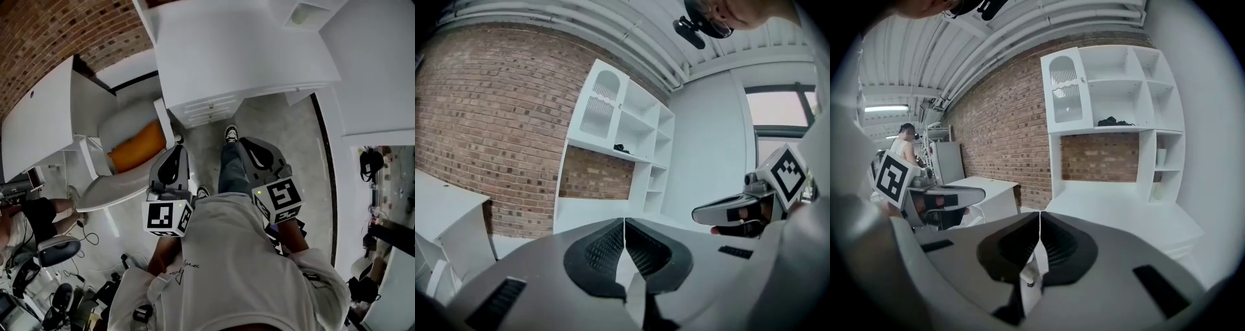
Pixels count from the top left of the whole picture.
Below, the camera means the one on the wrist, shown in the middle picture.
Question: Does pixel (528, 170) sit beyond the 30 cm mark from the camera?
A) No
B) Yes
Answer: B

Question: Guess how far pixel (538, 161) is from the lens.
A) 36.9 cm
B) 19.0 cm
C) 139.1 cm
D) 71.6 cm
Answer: D

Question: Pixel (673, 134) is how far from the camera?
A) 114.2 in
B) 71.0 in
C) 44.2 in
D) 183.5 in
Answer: C

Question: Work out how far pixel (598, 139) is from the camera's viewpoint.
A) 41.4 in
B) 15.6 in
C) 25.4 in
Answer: C

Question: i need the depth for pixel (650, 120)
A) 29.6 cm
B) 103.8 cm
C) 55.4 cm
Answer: B

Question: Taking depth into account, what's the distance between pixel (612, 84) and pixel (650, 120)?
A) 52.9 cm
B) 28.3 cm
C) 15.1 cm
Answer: A

